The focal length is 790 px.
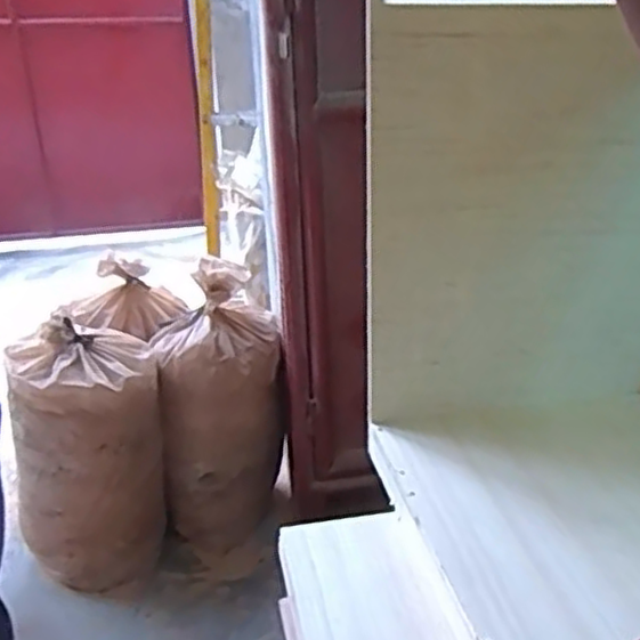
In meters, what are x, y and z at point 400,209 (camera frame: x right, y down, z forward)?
(0.129, -0.168, 1.241)

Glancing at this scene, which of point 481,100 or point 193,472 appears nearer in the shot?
point 481,100

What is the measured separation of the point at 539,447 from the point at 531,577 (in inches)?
14.31

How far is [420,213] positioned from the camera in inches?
48.89

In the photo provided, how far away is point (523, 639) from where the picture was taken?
33.00 inches

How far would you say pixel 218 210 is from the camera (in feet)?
7.508

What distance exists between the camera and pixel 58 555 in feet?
5.578

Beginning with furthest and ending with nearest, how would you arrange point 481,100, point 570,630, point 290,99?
1. point 290,99
2. point 481,100
3. point 570,630

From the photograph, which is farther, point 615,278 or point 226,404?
point 226,404

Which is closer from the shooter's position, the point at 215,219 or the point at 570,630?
the point at 570,630

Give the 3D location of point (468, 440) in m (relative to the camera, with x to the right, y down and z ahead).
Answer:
(0.249, 0.205, 1.287)

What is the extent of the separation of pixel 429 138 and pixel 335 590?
67.4 cm

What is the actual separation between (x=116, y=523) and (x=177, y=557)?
18.9cm

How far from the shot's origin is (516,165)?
123.5cm

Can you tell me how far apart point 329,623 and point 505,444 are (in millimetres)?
454

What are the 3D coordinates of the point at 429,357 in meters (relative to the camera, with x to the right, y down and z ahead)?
(0.187, 0.067, 1.320)

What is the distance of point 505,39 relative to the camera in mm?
1161

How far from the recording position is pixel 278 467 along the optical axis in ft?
6.562

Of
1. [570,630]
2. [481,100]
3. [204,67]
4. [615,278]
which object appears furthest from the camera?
[204,67]

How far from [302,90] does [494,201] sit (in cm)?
48.0

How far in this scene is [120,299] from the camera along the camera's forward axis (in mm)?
1908

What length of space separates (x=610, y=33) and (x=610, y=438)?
0.629 meters

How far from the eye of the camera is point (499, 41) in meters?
1.162
